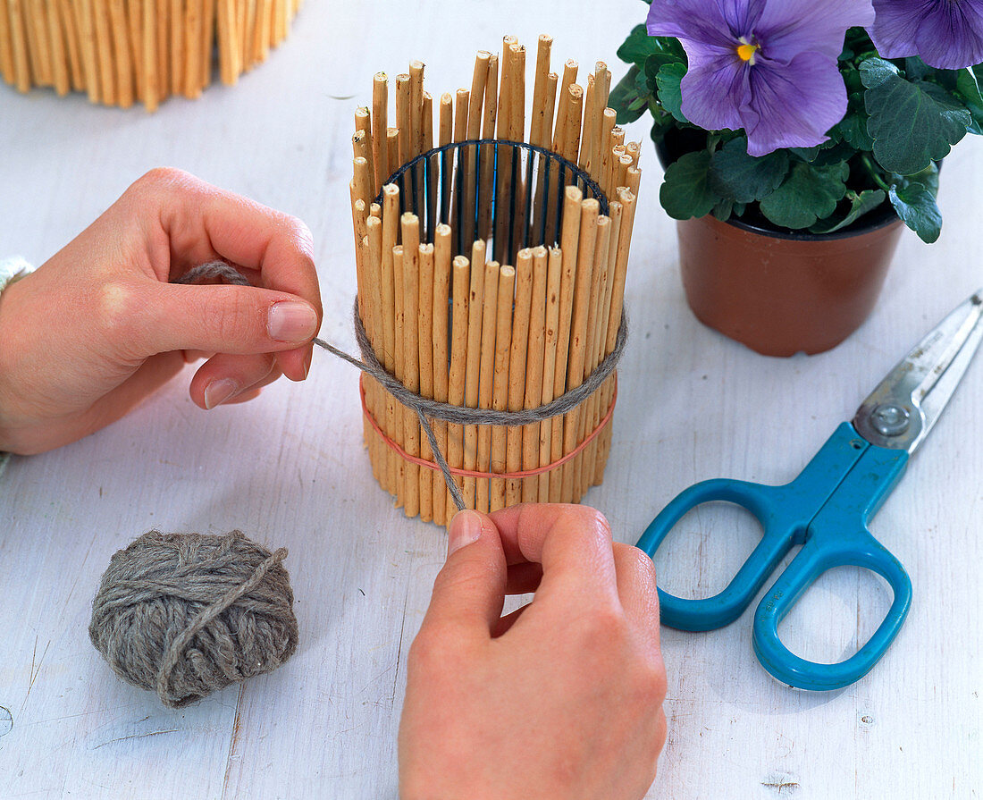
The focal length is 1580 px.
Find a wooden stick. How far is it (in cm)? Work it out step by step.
Pixel: (390, 334)
Opposite edges: (387, 184), (399, 500)
Apparent size = sqrt((399 - 387)^2 + (500 - 184)^2) = 316 px
Physical size ≈ 9.9 cm
Distance = focal length * physical size / apparent size = 1580 * 9.9 / 316 = 49.5 cm
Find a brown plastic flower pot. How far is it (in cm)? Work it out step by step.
Pixel: (784, 282)
Opposite edges: (684, 280), (882, 282)
Apparent size = sqrt((882 - 684)^2 + (282 - 280)^2) = 198 px
Physical size ≈ 7.3 cm
Distance = focal length * physical size / apparent size = 1580 * 7.3 / 198 = 58.3 cm
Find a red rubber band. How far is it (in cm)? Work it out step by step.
Pixel: (487, 475)
Opposite edges: (382, 440), (589, 443)
Apparent size = sqrt((589 - 382)^2 + (443 - 440)^2) = 207 px
Physical size ≈ 7.0 cm
Distance = focal length * physical size / apparent size = 1580 * 7.0 / 207 = 53.4 cm
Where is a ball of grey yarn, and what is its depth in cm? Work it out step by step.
Pixel: (193, 613)
Opposite edges: (88, 625), (291, 603)
Apparent size = sqrt((291 - 88)^2 + (625 - 603)^2) = 204 px
Physical size ≈ 6.3 cm
Distance = focal length * physical size / apparent size = 1580 * 6.3 / 204 = 48.8 cm
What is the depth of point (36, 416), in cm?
54.6
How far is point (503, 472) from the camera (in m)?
0.525
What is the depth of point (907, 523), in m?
0.554
